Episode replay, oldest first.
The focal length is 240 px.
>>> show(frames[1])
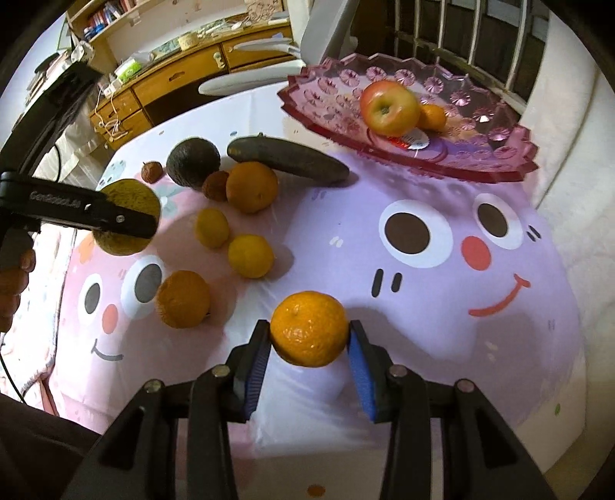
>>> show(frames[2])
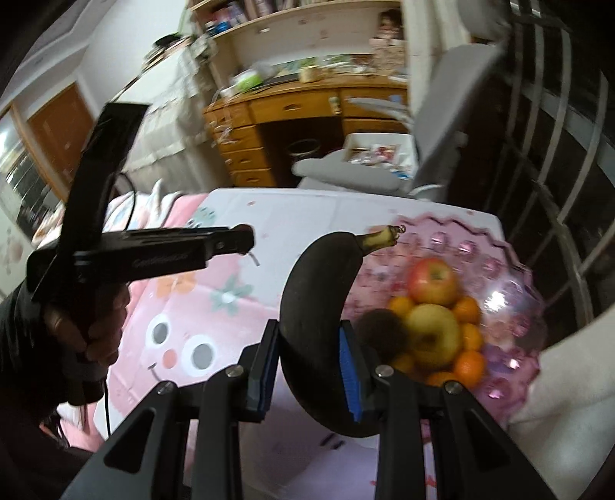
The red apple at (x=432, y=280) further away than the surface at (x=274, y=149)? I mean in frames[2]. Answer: No.
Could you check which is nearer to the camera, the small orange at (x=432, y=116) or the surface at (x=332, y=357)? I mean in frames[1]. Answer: It's the surface at (x=332, y=357).
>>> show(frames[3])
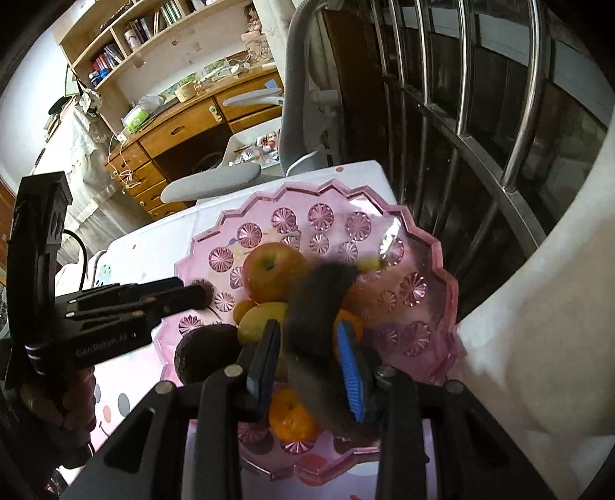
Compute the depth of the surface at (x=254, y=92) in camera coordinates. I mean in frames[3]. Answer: Close to 70.8 cm.
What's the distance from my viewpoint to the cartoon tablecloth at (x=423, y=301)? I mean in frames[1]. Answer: About 15.8 cm.
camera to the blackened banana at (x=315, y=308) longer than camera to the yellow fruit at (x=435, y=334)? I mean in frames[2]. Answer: No.
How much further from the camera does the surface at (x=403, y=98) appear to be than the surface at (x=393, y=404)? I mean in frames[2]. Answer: Depth difference is 70.8 cm.
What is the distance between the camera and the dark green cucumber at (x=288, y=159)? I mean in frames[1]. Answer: It's roughly 18.0 cm from the lens.
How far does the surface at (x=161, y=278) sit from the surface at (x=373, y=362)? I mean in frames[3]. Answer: Around 37.0 cm.
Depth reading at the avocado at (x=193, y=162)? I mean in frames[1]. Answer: The avocado at (x=193, y=162) sits about 19.9 cm away.
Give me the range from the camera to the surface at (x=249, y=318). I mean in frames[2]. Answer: That's 33.3 cm.
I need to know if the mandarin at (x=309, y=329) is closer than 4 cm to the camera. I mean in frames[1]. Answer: No.
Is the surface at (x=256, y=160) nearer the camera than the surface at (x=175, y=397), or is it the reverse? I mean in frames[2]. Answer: Going with the surface at (x=175, y=397).
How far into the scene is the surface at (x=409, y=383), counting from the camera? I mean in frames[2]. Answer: 6.6 cm or so.
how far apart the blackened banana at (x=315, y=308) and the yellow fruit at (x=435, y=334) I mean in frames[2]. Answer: approx 16.0 cm
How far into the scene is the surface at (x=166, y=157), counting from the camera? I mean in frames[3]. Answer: It's 109.7 cm away.
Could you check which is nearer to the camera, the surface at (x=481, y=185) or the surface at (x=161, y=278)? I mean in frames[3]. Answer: The surface at (x=481, y=185) is nearer.
